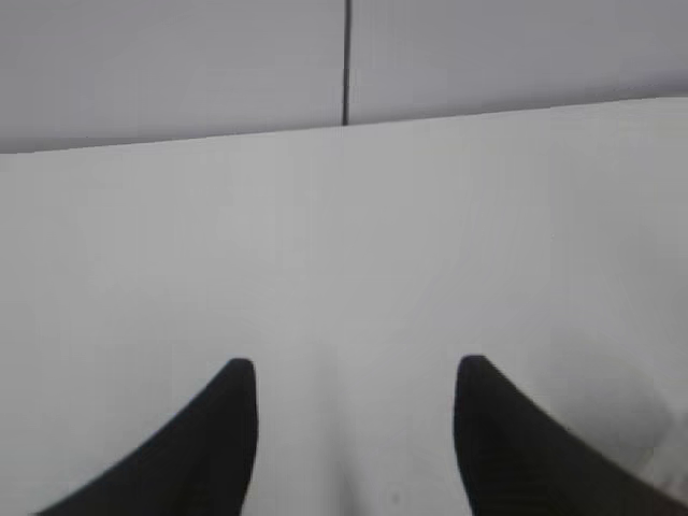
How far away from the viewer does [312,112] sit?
489 millimetres

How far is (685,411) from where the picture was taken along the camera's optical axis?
25.8 centimetres

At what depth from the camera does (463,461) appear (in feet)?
0.370

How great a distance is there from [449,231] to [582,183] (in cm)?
12.6

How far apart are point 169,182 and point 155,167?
0.089ft

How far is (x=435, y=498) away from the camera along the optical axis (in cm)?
22.1

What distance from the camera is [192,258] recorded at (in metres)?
0.337

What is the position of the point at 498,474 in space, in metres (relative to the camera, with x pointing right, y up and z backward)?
(0.027, -0.040, -0.092)

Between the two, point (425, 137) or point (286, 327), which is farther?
point (425, 137)

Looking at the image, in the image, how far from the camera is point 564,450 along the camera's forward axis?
8.1 centimetres

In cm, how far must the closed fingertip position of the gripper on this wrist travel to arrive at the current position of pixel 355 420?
13.5

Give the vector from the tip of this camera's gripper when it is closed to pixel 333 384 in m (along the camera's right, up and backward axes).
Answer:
(-0.008, -0.036, -0.142)

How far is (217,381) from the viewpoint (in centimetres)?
10.4

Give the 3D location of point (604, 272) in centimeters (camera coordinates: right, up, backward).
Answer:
(16.2, -2.0, -33.2)

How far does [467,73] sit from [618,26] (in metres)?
0.156

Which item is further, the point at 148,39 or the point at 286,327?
the point at 148,39

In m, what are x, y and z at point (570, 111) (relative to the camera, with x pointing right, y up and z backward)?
(0.213, 0.122, -0.501)

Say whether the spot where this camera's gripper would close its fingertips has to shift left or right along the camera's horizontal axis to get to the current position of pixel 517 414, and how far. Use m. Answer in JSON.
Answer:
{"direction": "right", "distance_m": 0.027}

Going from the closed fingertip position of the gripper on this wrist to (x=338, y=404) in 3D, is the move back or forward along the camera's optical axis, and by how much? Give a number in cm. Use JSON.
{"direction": "forward", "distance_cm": 13.3}

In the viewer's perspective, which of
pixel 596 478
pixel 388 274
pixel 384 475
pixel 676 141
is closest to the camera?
pixel 596 478

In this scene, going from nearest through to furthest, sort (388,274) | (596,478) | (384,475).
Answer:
(596,478), (384,475), (388,274)

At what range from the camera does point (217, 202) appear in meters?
0.385

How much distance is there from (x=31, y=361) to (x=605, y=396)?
290 mm

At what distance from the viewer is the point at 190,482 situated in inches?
2.99

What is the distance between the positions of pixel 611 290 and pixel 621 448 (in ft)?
0.349

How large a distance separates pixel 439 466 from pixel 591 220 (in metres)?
0.224

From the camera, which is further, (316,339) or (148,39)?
(148,39)
